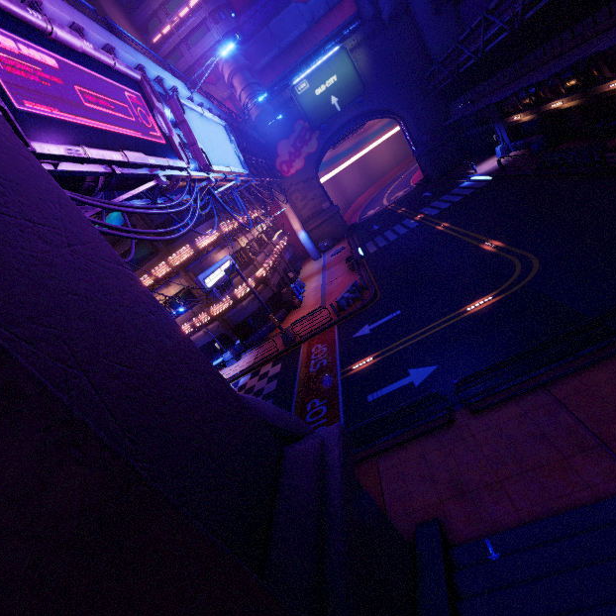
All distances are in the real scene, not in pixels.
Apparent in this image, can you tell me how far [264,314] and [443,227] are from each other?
1574cm

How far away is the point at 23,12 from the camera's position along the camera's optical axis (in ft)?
20.4

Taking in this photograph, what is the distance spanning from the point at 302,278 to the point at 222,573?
117 feet

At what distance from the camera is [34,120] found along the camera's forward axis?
569 cm

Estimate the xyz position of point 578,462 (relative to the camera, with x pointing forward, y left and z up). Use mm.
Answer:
(6606, -5605, -3214)

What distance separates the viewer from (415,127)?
38713 millimetres

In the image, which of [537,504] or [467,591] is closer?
[467,591]

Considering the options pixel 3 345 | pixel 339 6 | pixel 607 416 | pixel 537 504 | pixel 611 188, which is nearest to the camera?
pixel 3 345

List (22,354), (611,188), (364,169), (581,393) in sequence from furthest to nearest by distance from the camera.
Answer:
(364,169) > (611,188) > (581,393) > (22,354)

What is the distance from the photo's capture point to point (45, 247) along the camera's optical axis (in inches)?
123

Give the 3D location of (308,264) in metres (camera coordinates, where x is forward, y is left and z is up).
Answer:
(42.21, -0.04, 5.71)

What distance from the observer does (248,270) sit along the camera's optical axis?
2595cm

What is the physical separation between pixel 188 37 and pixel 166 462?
59732 mm

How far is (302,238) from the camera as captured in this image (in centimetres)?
4056

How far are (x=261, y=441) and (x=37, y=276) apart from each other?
336 cm

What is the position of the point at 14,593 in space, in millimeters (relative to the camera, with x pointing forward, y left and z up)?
(996, 935, -910)

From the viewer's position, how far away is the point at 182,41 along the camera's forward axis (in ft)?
147

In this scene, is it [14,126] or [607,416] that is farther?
[607,416]

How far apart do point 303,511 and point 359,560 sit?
84cm

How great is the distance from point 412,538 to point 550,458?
353 cm

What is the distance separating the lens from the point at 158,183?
10.6 metres

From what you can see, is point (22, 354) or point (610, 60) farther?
point (610, 60)

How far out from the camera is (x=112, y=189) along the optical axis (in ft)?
31.9
